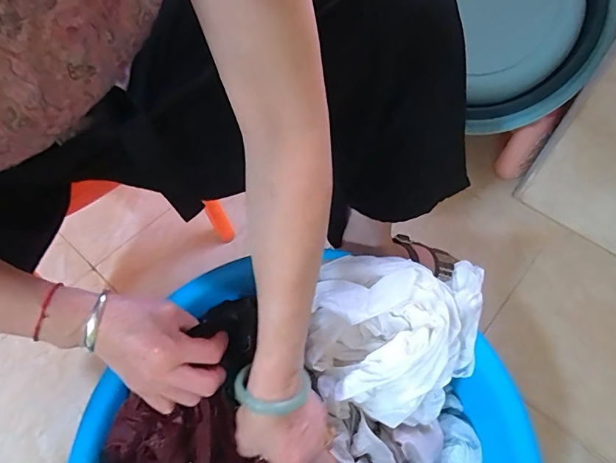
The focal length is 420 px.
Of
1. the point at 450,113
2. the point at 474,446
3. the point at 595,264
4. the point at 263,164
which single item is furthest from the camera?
the point at 595,264

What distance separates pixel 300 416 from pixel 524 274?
1.804 feet

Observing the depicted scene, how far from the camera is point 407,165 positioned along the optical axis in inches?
19.79

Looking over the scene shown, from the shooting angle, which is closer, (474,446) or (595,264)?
(474,446)

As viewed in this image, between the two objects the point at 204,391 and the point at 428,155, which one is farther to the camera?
the point at 428,155

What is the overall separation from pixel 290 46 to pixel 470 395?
471mm

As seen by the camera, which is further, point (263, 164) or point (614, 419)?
point (614, 419)

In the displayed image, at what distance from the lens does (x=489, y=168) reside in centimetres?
88.9

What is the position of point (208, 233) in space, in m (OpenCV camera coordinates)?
(-0.190, 0.004, 0.803)

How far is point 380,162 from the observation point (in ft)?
1.677

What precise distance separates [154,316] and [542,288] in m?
0.659

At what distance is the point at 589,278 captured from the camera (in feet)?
2.450

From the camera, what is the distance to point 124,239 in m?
0.799

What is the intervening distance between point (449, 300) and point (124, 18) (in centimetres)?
41.1

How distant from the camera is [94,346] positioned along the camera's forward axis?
0.376 meters

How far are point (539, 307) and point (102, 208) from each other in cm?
83.7

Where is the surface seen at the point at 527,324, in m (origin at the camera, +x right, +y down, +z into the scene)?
(0.371, 0.157, 0.707)

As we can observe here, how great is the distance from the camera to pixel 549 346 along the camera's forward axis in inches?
26.99

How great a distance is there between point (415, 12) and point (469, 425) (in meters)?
0.484

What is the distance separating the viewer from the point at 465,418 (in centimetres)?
53.7

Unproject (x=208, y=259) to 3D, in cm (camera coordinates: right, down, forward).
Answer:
(-18.7, 5.2, 79.1)

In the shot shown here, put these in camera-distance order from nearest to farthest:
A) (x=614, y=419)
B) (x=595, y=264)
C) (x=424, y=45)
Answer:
(x=424, y=45) → (x=614, y=419) → (x=595, y=264)

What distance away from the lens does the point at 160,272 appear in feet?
2.558
